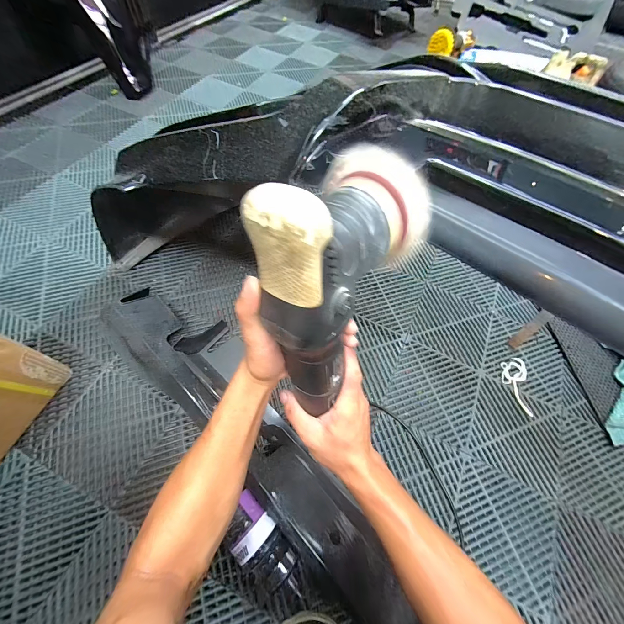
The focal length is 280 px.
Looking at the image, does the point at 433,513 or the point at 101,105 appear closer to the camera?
the point at 433,513

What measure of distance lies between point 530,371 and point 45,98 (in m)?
1.924

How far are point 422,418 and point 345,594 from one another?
349 millimetres

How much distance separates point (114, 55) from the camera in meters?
1.044

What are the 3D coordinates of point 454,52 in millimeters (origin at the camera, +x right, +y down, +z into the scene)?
(538, -980, 1047)

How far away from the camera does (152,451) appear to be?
565mm

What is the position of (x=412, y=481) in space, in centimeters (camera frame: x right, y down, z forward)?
(21.1, 35.6, 58.0)

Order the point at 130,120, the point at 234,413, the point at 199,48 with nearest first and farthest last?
the point at 234,413, the point at 130,120, the point at 199,48

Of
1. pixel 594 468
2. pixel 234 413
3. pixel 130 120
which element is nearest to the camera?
pixel 234 413

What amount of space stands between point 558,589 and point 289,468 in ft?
1.788

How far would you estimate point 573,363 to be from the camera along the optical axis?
2.336 feet

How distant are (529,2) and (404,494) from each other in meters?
2.238

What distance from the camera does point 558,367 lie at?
720 millimetres

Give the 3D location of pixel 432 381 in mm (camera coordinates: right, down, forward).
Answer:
(295, 170, 678)

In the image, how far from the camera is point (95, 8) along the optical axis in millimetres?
956

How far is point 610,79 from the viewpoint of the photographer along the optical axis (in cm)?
137.1

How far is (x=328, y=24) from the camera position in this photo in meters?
1.589

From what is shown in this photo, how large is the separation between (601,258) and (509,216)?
3.21 inches

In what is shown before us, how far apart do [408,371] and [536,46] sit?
184.6cm

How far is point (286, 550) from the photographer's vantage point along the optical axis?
0.464 m

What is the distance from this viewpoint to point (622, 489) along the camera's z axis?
1.937ft

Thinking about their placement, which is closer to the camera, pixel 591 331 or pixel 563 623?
pixel 591 331

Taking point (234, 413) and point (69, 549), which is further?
point (69, 549)
